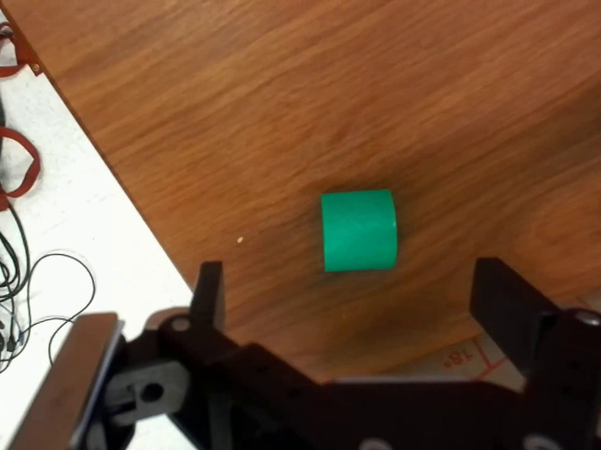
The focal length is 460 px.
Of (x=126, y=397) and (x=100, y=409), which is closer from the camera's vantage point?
(x=100, y=409)

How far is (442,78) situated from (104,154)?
14.4cm

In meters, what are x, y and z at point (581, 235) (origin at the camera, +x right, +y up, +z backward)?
(0.121, -0.005, -0.206)

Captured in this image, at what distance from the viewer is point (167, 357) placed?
10.9cm

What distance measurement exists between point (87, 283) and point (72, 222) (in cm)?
15.3

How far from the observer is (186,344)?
104 mm

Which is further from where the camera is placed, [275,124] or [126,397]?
[275,124]

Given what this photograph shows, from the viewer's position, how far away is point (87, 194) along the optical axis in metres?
0.961

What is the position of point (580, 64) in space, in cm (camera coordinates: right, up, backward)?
(10.7, 6.1, -18.3)

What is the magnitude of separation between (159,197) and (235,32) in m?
0.077

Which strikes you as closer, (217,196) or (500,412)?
(500,412)

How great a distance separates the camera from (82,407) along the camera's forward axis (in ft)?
0.272

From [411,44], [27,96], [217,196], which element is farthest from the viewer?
[27,96]

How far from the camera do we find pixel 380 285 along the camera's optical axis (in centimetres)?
21.6

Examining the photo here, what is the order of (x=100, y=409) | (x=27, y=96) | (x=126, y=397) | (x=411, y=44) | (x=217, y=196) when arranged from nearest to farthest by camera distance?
(x=100, y=409) → (x=126, y=397) → (x=411, y=44) → (x=217, y=196) → (x=27, y=96)

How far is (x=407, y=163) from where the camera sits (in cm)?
19.6

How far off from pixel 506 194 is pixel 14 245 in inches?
42.98

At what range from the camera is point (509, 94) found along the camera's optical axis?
18.7cm

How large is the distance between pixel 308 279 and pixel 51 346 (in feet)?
3.665

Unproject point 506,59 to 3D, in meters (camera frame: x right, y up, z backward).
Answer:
(0.079, 0.064, -0.182)

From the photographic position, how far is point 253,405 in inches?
3.25

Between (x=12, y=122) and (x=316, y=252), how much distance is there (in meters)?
0.937

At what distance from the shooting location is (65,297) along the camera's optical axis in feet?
3.454
